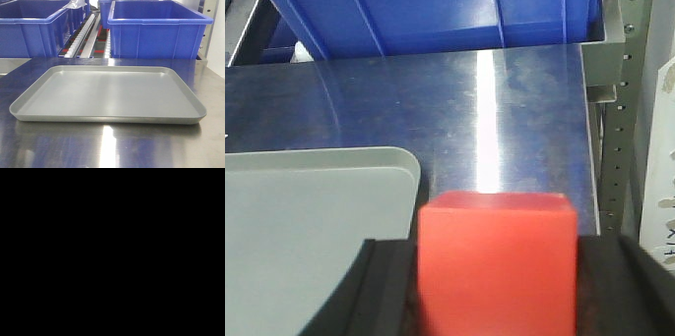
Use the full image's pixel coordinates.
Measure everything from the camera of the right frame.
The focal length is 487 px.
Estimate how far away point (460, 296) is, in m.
0.103
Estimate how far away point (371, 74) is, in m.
0.509
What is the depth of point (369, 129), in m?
0.454
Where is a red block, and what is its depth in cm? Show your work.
Position in the image: (498, 274)
Endpoints: (418, 279), (574, 281)
Size in pixels = √((574 - 418)² + (281 - 279)²) = 156 px
True size ≈ 3.3 cm
Distance = focal length · true size / size in pixels = 487 · 3.3 / 156 = 10.3 cm
